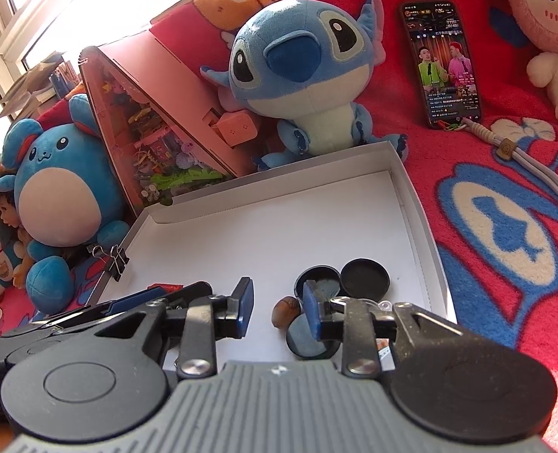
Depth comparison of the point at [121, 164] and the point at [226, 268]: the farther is the point at [121, 164].
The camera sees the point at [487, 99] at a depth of twenty-six centimetres.
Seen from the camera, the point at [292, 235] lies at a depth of twenty-five centimetres.
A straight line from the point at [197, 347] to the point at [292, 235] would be nineteen centimetres long.
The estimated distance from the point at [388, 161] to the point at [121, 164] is thirty centimetres.
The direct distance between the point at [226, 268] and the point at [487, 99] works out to thirty-six centimetres.
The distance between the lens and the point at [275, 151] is thirty centimetres.
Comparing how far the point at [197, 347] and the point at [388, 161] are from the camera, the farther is the point at [388, 161].
